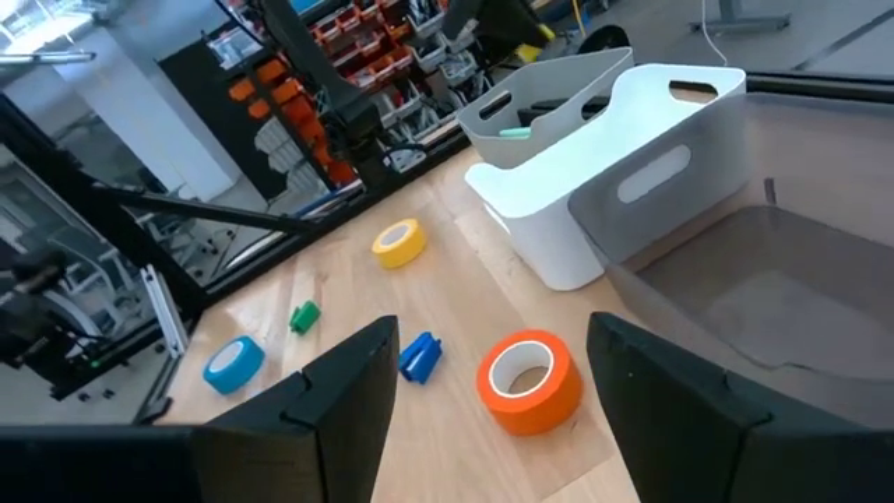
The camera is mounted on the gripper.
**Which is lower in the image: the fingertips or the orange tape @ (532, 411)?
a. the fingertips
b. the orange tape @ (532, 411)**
b

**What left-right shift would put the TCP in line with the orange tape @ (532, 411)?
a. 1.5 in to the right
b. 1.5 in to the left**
a

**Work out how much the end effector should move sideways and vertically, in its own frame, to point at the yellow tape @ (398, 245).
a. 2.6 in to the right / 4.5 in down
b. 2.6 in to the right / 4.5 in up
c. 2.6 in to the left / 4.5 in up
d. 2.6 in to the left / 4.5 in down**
d

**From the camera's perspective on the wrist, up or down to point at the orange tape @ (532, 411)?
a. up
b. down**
b

